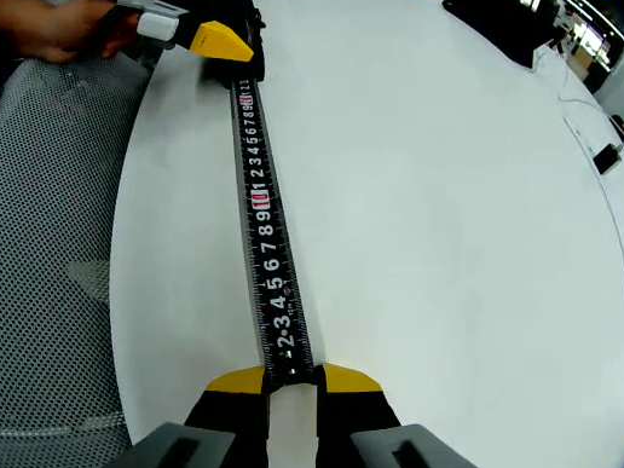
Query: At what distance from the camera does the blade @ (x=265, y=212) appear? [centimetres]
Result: The camera is 13.6 centimetres from the blade @ (x=265, y=212).
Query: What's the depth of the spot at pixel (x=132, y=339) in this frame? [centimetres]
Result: Looks like 12.7 centimetres.
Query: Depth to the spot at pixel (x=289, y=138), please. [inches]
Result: About 7.0 inches from the camera.
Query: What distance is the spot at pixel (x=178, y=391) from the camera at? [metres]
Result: 0.117 metres or so.
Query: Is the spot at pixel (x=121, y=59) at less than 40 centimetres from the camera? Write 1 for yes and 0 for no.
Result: 1
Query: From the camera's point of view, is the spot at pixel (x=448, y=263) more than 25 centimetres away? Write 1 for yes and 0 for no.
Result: 0
